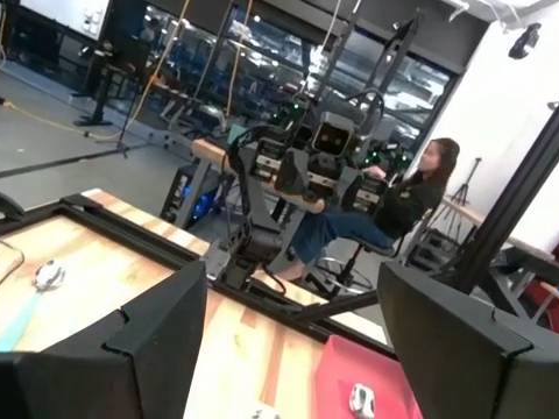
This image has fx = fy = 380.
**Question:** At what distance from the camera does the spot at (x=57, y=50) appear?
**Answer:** 4422 mm

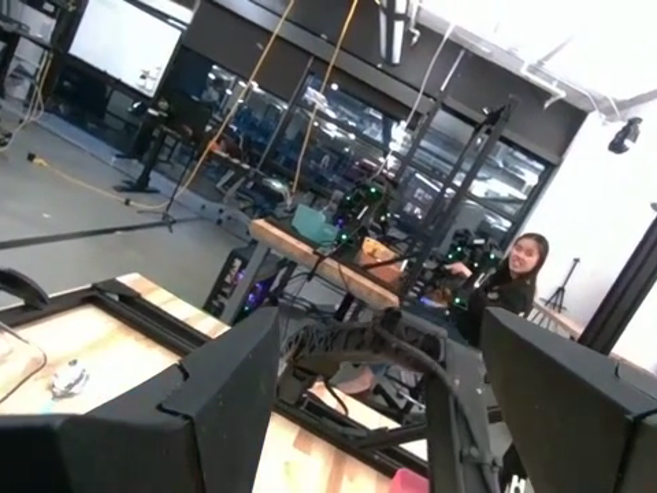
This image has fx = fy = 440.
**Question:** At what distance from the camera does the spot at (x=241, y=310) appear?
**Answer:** 2467 mm

